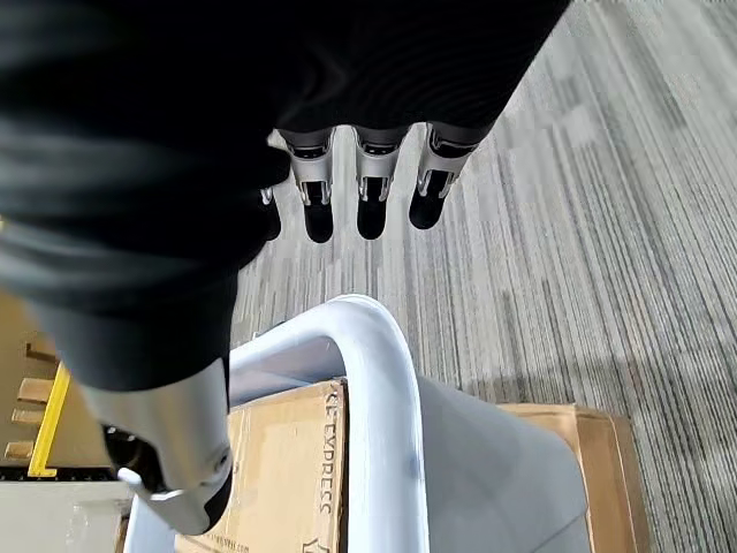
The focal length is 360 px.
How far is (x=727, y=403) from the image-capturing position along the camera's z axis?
35.5 cm

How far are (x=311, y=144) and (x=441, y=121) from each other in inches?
2.37

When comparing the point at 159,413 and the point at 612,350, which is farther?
the point at 612,350

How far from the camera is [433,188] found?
150mm

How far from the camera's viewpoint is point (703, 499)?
0.35 meters

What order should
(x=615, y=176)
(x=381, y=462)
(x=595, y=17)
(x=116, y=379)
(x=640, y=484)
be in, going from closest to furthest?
(x=116, y=379), (x=381, y=462), (x=640, y=484), (x=615, y=176), (x=595, y=17)

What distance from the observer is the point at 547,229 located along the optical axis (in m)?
0.54

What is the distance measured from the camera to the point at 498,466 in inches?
8.09

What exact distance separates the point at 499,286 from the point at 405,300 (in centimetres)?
19.3

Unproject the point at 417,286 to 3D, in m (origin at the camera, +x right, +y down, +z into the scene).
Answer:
(0.128, -0.018, 0.703)

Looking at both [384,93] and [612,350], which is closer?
[384,93]

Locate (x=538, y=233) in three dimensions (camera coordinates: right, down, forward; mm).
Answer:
(281, -94, 547)

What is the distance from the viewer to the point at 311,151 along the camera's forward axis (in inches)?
5.41

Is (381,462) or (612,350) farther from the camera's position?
(612,350)

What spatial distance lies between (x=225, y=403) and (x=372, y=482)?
0.07 metres

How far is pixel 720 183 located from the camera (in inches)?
16.25

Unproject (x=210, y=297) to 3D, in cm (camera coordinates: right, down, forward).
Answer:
(-2.4, 0.0, 6.1)

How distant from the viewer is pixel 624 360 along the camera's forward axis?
0.43 m

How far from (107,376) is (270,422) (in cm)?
21.1

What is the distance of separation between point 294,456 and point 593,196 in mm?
524

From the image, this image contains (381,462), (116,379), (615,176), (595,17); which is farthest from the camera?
(595,17)

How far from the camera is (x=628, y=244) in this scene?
1.503 feet

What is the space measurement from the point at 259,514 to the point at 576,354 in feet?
1.37
